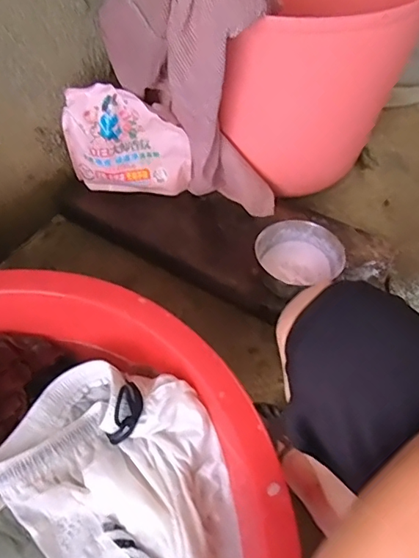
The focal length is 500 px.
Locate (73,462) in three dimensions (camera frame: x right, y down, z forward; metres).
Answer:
(-0.168, 0.225, 0.628)

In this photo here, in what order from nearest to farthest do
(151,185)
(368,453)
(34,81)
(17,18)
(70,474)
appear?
(368,453) < (70,474) < (17,18) < (34,81) < (151,185)

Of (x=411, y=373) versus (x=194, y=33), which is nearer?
(x=411, y=373)

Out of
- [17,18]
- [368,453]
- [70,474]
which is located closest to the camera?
[368,453]

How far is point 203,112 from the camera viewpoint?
728 millimetres

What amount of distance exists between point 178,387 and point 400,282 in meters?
0.486

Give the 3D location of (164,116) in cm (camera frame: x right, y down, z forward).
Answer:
(-7.3, -26.4, 79.7)

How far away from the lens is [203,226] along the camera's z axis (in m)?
0.885

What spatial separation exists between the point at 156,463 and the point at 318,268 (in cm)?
40.2

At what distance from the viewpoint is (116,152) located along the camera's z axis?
0.853 m

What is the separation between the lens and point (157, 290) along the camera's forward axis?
2.989 feet

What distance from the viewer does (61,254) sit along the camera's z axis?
3.033 feet

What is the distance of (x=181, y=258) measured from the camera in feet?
2.822

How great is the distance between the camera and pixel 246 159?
87.9cm

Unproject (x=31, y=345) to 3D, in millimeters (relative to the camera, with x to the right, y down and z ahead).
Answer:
(-255, 95, 724)

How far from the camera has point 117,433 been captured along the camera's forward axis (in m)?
0.606

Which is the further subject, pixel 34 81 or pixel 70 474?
pixel 34 81

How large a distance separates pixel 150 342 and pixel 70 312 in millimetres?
118

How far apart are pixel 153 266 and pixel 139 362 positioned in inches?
9.95

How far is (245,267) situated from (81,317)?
0.959ft

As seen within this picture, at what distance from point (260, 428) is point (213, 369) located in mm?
87

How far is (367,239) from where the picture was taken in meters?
0.874
